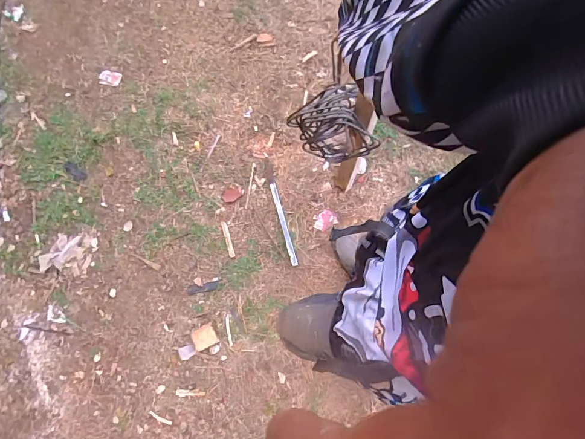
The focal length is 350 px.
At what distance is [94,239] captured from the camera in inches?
52.82

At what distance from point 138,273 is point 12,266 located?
1.608 feet

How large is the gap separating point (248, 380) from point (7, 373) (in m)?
0.836

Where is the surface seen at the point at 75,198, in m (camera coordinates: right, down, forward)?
(-0.860, -0.085, 1.373)

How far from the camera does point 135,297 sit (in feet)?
4.247

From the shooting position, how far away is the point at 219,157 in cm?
144.4

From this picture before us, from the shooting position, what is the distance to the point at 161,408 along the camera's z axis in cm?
122.2

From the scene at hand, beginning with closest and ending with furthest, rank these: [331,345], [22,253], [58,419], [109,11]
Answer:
[331,345] < [58,419] < [22,253] < [109,11]

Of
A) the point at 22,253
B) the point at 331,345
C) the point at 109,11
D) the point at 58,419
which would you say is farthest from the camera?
the point at 109,11

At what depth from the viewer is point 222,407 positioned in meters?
1.235

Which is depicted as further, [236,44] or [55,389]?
[236,44]

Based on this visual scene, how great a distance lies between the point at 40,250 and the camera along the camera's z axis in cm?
133.2

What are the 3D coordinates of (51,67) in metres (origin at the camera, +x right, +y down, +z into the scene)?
(-1.031, -0.647, 1.475)

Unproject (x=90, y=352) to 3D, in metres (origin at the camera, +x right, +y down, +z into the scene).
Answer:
(-0.724, 0.477, 1.244)

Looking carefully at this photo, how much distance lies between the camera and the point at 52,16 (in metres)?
1.484

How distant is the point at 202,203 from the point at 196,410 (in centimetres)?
74.9

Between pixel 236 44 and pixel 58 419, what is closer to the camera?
pixel 58 419

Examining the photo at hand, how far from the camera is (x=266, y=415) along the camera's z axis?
4.076ft

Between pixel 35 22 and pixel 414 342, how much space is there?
1.911 metres

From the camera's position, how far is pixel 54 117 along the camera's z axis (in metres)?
1.429

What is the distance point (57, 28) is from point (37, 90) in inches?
11.11

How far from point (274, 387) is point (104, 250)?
81.6 centimetres

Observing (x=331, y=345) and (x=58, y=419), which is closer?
(x=331, y=345)
